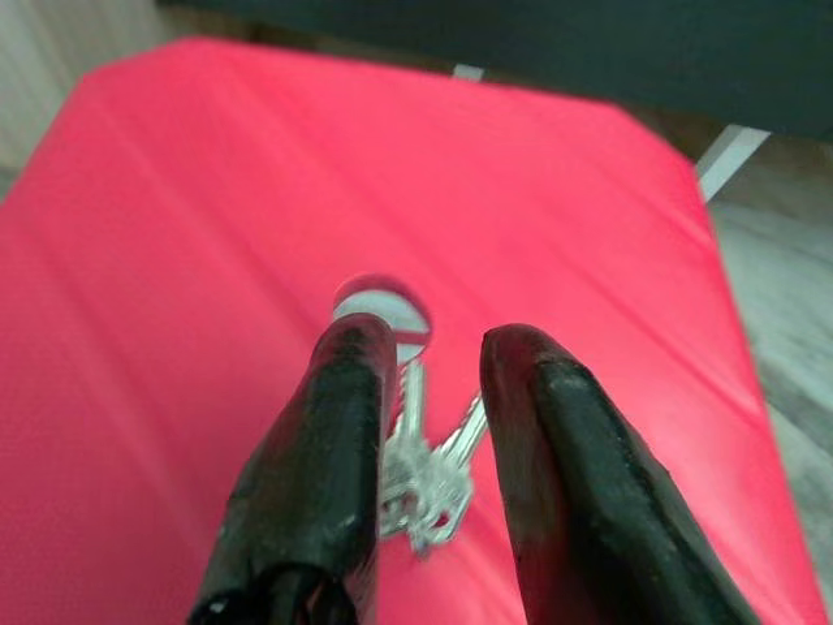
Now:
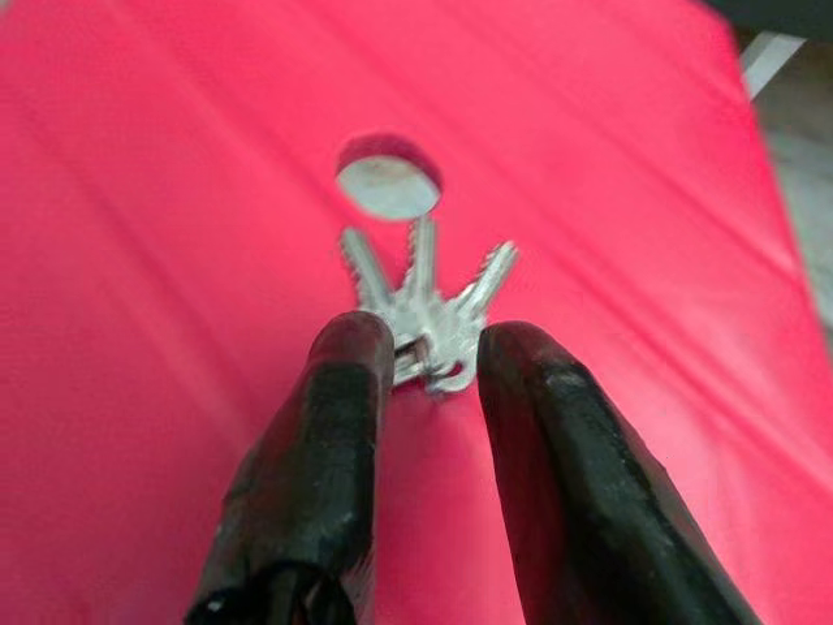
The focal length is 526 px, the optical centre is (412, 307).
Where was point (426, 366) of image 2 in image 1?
[412, 520]
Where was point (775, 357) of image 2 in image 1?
[741, 503]
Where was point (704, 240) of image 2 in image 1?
[674, 381]
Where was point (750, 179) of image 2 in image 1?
[716, 317]
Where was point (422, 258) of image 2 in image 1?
[411, 405]
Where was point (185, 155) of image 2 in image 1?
[190, 298]
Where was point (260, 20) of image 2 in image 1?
[266, 160]
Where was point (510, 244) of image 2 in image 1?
hidden
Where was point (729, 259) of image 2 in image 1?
[698, 401]
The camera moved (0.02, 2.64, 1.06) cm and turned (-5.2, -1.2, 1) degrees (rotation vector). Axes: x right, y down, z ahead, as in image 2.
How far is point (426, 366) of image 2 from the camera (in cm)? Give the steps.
Same point in image 1: (412, 520)
Lens distortion: small
With the camera's turn undone = (412, 520) rotated by (5.2, 1.2, -1) degrees = (426, 466)
Disparity in y = 466 − 366 = 100 px
Pixels from centre = 466 − 307 = 159 px
Depth = (focal length × move down − pixels from centre × move ahead) ÷ disparity = (526 × 2.64 − 159 × 1.06) ÷ 100 = (1388.64 − 168.54) ÷ 100 = 1220.1 ÷ 100 = 12.2 cm
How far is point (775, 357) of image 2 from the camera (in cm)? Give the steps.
Same point in image 1: (741, 503)
Lens distortion: small
With the camera's turn undone = (741, 503) rotated by (5.2, 1.2, -1) degrees = (750, 447)
Disparity in y = 447 − 357 = 90 px
Pixels from centre = 447 − 307 = 140 px
Depth = (focal length × move down − pixels from centre × move ahead) ÷ disparity = (526 × 2.64 − 140 × 1.06) ÷ 90 = (1388.64 − 148.4) ÷ 90 = 1240.24 ÷ 90 = 13.8 cm
